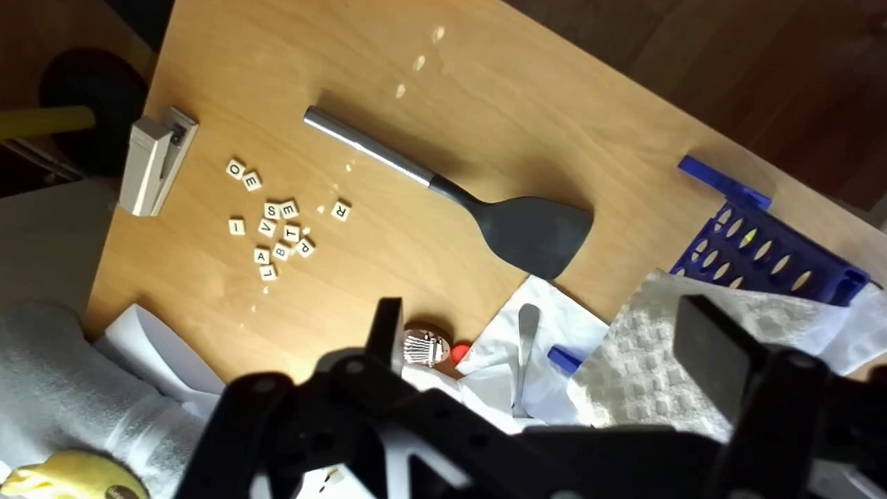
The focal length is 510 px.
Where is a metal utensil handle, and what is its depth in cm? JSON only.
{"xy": [529, 326], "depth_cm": 61.7}
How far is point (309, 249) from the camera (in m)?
0.636
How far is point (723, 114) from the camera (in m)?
1.240
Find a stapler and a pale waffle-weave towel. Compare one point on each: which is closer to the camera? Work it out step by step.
Stapler: pixel (154, 165), depth ≈ 58.1 cm
Pale waffle-weave towel: pixel (644, 361), depth ≈ 38.3 cm
Comparison: 38.3 < 58.1
Closer: pale waffle-weave towel
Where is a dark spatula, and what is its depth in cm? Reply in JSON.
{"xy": [530, 232], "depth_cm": 55.5}
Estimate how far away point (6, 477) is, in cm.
68.7
